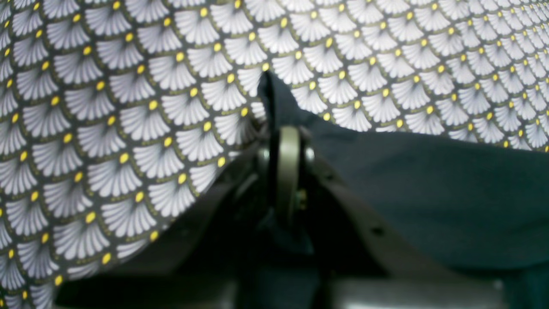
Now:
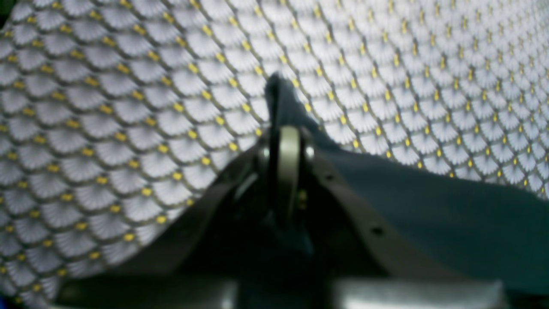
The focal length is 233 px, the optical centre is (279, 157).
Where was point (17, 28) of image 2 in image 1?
out of view
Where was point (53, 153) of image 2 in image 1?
out of view
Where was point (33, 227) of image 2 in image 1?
out of view
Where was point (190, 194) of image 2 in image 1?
hidden
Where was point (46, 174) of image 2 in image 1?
out of view
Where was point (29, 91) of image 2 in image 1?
out of view
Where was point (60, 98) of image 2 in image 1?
out of view
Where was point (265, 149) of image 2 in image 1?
on the gripper
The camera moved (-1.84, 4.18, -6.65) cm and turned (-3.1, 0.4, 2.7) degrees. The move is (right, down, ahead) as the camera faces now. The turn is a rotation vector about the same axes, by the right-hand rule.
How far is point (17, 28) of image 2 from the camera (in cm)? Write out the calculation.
Match in image 1: out of view, so can't triangulate
Estimated depth ≈ 19.8 cm
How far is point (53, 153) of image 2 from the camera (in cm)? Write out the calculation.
Match in image 1: out of view, so can't triangulate
Estimated depth ≈ 19.5 cm
